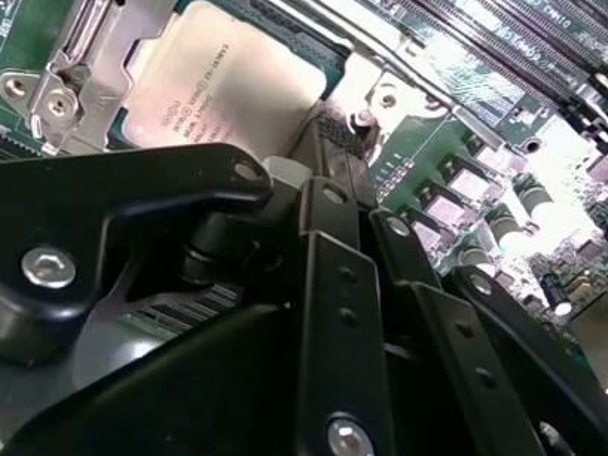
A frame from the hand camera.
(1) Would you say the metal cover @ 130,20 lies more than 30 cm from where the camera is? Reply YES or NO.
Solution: NO
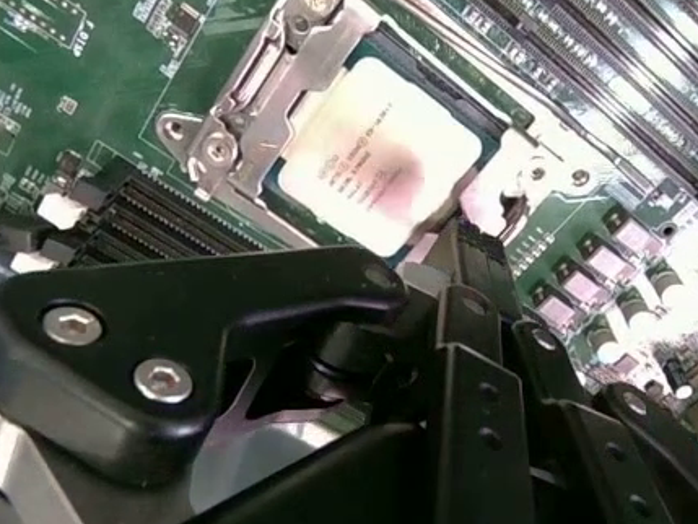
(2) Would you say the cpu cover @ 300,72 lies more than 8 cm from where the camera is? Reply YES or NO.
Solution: YES
